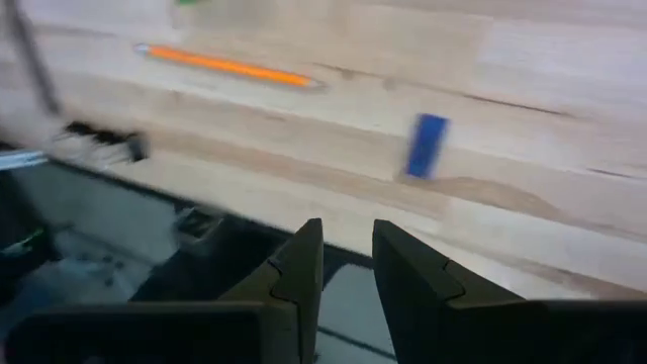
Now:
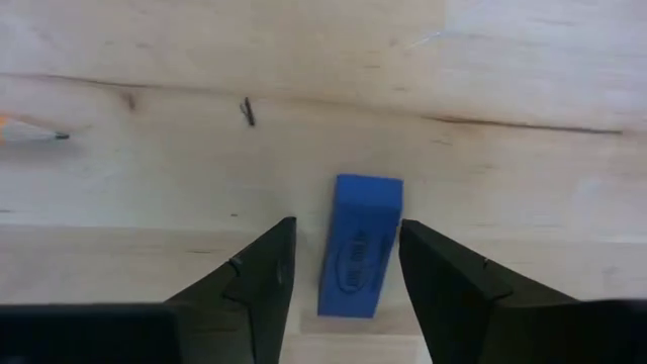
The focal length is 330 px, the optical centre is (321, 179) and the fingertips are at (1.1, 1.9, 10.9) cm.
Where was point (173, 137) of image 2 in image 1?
[361, 92]
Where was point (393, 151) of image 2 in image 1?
[448, 107]
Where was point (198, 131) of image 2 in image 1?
[371, 91]
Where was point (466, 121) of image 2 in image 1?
[483, 99]
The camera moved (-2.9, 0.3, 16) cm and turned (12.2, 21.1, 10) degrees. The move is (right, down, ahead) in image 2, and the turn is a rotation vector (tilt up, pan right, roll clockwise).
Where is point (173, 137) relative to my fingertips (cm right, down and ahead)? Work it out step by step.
Match in image 1: (361, 92)
Lens distortion: small
With the camera's turn undone = (361, 92) rotated by (-12.2, -21.1, -10) degrees = (229, 168)
Parallax in x = 229 - 173 = 56 px
Pixels from centre = 229 - 321 = -92 px
Depth = (focal length × move right - pixels from centre × move ahead) / parallax = (330 × (-2.9) - (-92) × 16) / 56 = (-957 - (-1472)) / 56 = 515 / 56 = 9.2 cm
Right of the camera = (x - centre x) × depth / focal length = (173 - 321) × 9.2 / 330 = -4.1 cm
Down from the camera = (y - centre y) × depth / focal length = (137 - 179) × 9.2 / 330 = -1.2 cm
From the fingertips = (right, down, depth) - fingertips = (-4.1, -1.2, 9.2) - (1.1, 1.9, 10.9) = (-5.2, -3.1, -1.7) cm
Between the fingers? no
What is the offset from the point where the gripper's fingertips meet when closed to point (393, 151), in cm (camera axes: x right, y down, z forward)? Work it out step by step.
Match in image 1: (448, 107)
Lens distortion: small
With the camera's turn undone = (448, 107) rotated by (-12.2, -21.1, -10) degrees = (312, 172)
Parallax in x = 312 - 393 = -81 px
Pixels from centre = 312 - 321 = -9 px
Depth = (focal length × move right - pixels from centre × move ahead) / parallax = (330 × (-2.9) - (-9) × 16) / (-81) = (-957 - (-144)) / (-81) = -813 / (-81) = 10.0 cm
Right of the camera = (x - centre x) × depth / focal length = (393 - 321) × 10.0 / 330 = 2.2 cm
Down from the camera = (y - centre y) × depth / focal length = (151 - 179) × 10.0 / 330 = -0.8 cm
From the fingertips = (right, down, depth) - fingertips = (2.2, -0.8, 10.0) - (1.1, 1.9, 10.9) = (1.1, -2.7, -0.9) cm
Between the fingers? no
